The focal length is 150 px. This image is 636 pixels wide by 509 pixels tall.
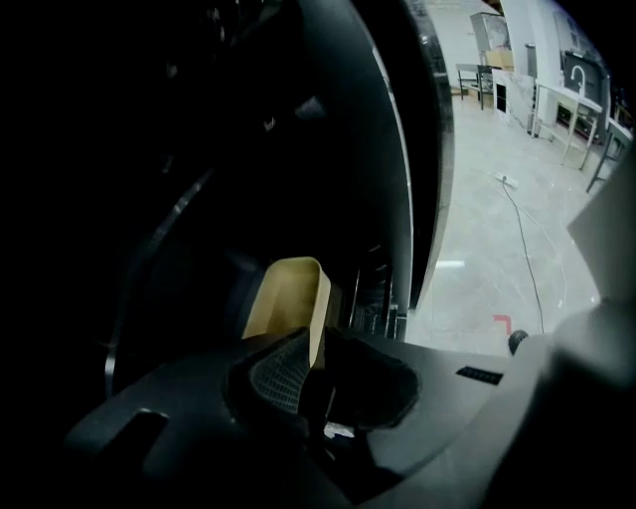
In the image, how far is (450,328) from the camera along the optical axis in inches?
20.92

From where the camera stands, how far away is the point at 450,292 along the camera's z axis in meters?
0.598

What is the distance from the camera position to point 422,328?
569 millimetres

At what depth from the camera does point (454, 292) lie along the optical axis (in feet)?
1.940

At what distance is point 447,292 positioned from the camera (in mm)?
602

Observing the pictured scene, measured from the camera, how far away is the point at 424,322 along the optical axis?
1.896 ft
